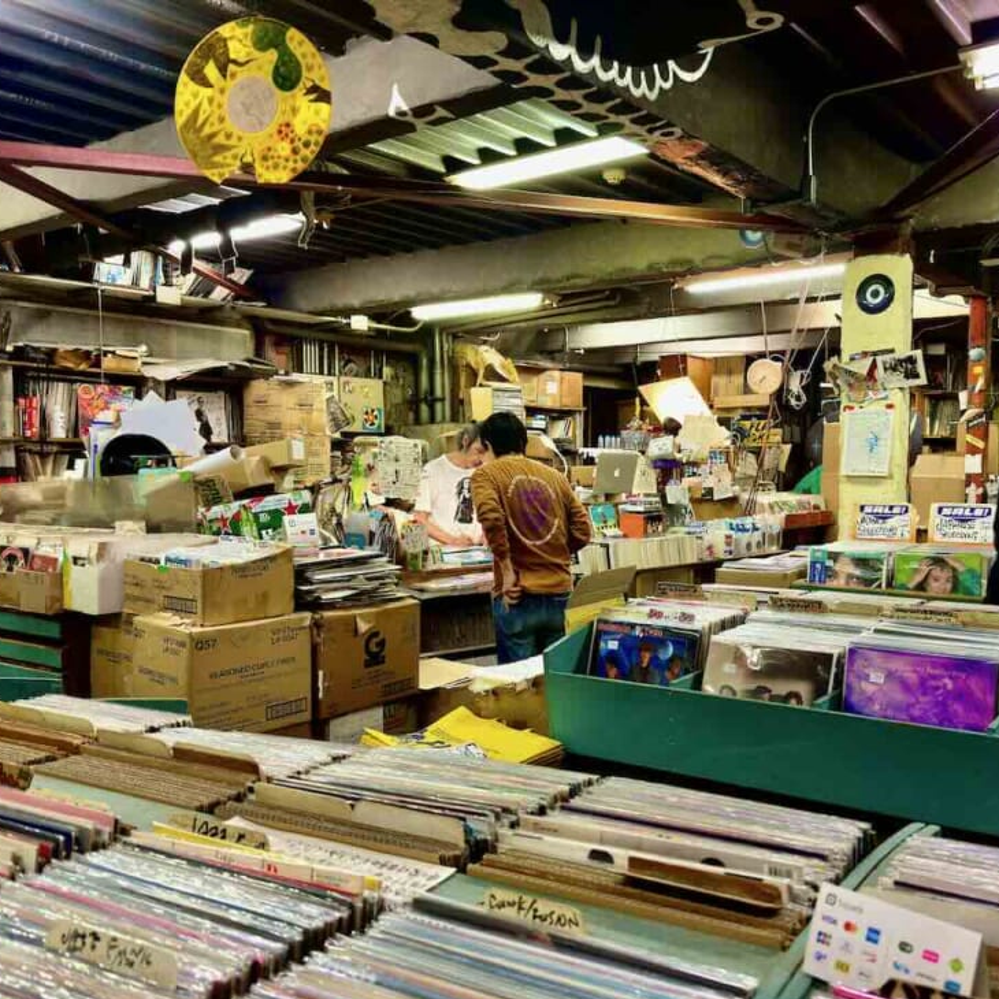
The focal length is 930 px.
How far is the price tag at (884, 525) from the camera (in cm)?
409.8
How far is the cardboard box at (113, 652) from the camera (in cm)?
322.7
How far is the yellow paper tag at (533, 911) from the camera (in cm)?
98.6
